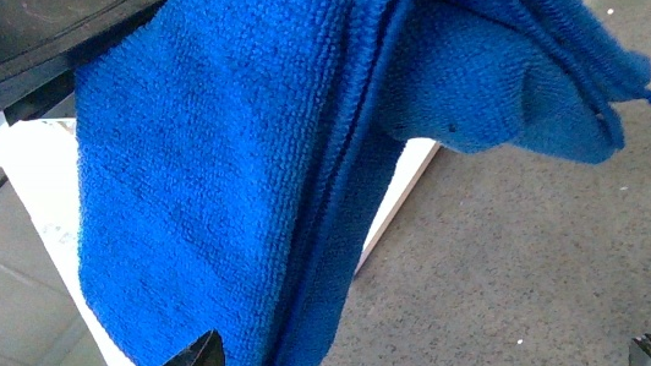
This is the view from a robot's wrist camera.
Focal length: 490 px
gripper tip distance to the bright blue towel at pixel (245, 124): 7.0 centimetres
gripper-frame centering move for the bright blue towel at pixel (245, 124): left 4.2 centimetres, then up 3.3 centimetres
